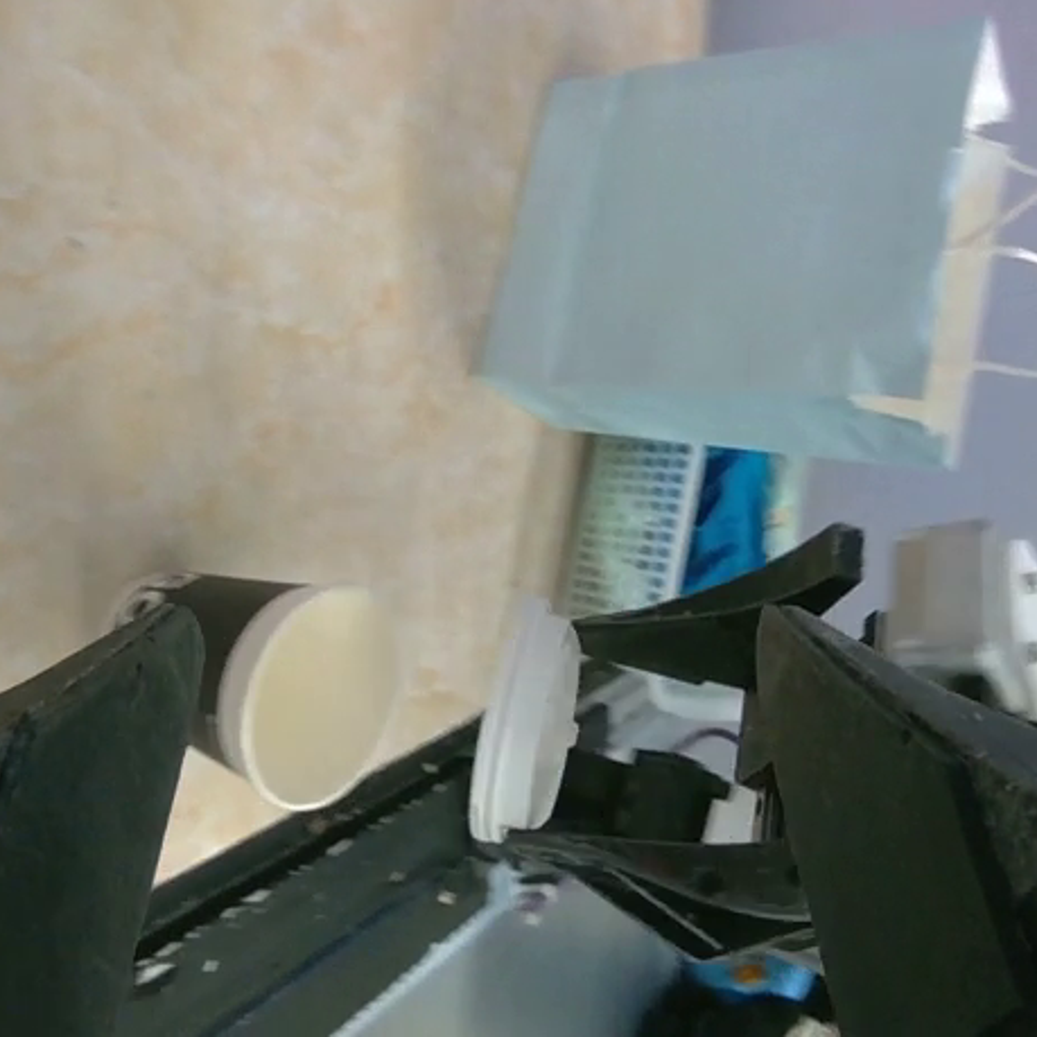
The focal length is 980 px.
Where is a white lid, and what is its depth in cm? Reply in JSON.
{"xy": [527, 730], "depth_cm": 31.5}
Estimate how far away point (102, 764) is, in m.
0.108
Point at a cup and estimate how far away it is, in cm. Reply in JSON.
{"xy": [301, 685], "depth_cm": 36.3}
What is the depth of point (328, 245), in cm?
50.3
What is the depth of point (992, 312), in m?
0.809
